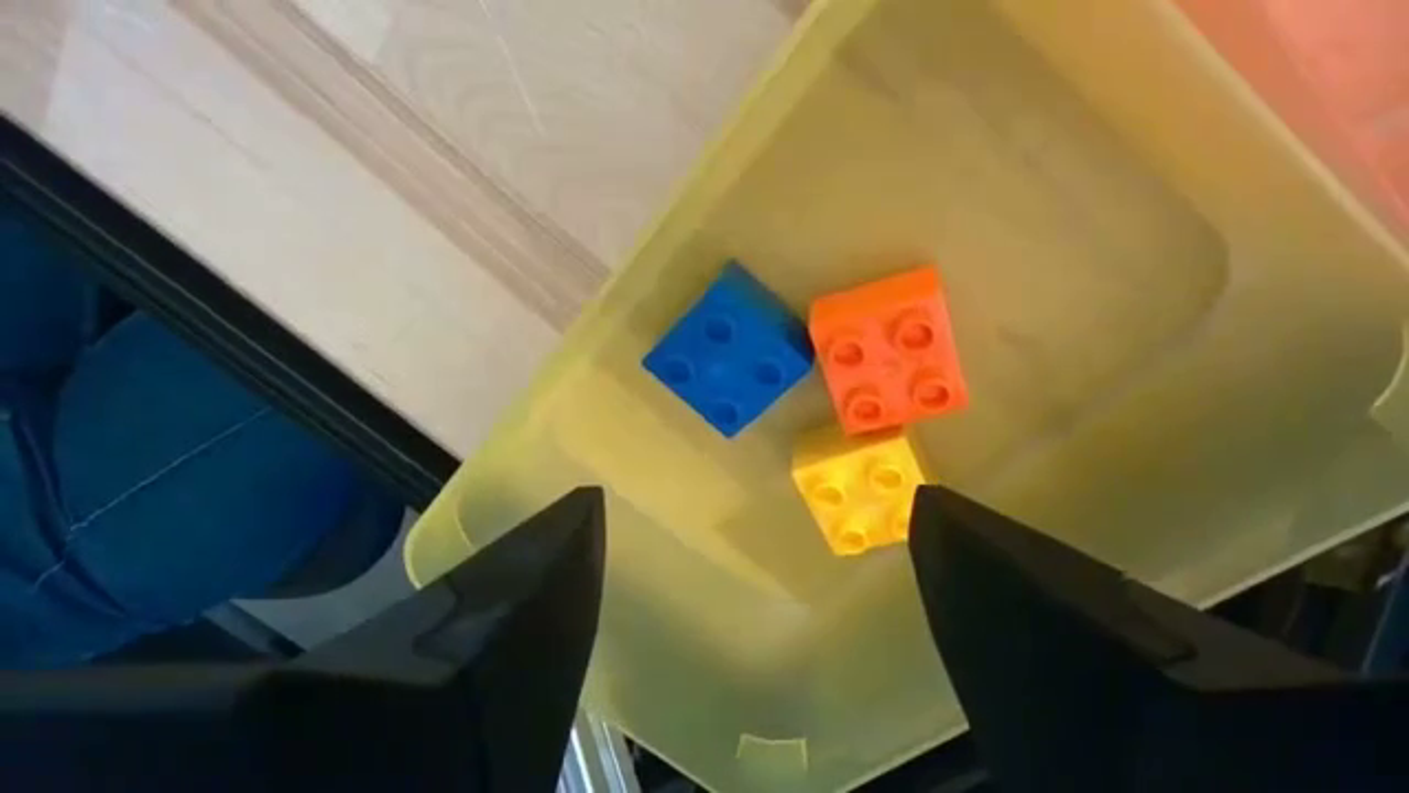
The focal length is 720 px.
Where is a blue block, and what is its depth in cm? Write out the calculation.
Position in the image: (727, 355)
Opposite edges: (690, 404), (781, 302)
Size in pixels = √((781 − 690)² + (404 − 302)²) = 137 px
Physical size ≈ 3.5 cm
Distance from the camera = focal length × physical size / size in pixels = 720 × 3.5 / 137 = 18.4 cm
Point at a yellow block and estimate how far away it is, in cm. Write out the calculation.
Position in the image: (857, 490)
Opposite edges: (805, 502), (924, 469)
Size in pixels = √((924 − 805)² + (502 − 469)²) = 123 px
Physical size ≈ 3.2 cm
Distance from the camera = focal length × physical size / size in pixels = 720 × 3.2 / 123 = 18.7 cm
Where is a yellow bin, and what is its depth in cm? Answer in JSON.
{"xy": [1145, 289], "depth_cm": 17.0}
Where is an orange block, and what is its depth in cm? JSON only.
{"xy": [892, 349], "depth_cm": 16.6}
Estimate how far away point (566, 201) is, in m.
0.19
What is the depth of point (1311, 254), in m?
0.16
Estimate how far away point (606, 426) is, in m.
0.22
